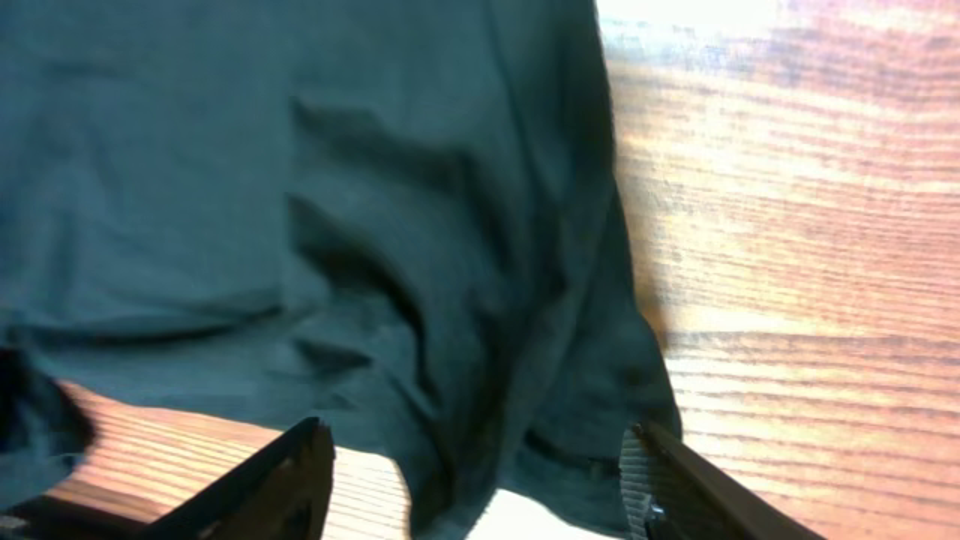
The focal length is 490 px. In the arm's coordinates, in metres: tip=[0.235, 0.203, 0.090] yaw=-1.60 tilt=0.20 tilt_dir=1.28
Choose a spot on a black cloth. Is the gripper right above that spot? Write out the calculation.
Black cloth: at (315, 233)
Spot straight below the gripper: (525, 271)
Error right in the image ≈ -0.084 m
Error up in the image ≈ 0.009 m
Image right, in the arm's axes = (cos(yaw), sin(yaw)) = (cos(-1.60), sin(-1.60)) = (-0.029, -1.000)
Image up, in the arm's axes = (-sin(yaw), cos(yaw)) = (1.000, -0.029)
Move = error right × image right + error up × image up = -0.084 × (-0.029, -1.000) + 0.009 × (1.000, -0.029) = (0.011, 0.084) m
New position = tip + move = (0.235, 0.203) + (0.011, 0.084) = (0.246, 0.287) m
Distance to move = √(0.011² + 0.084²) = 0.085 m
Lined up (within 0.02 m)? 0.085 ≥ 0.02, so no
